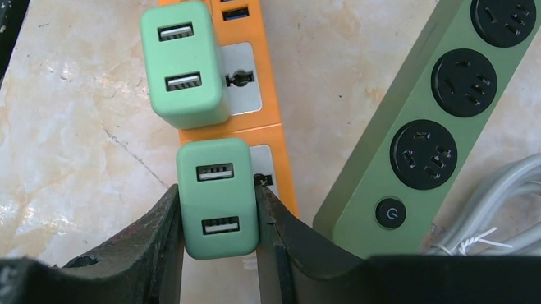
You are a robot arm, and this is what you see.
Input: Pulled directly away from the camera, would the green power strip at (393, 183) lead the way ahead of the plug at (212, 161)?
(A) no
(B) yes
Output: B
Input: Does nudging the green power strip toward the left edge of the picture mean closing in on the plug sideways?
(A) yes
(B) no
Output: A
Input: Which direction, right or left as seen in the image, should the plug be nudged to get it closer to the green power strip?
(A) left
(B) right
Output: B
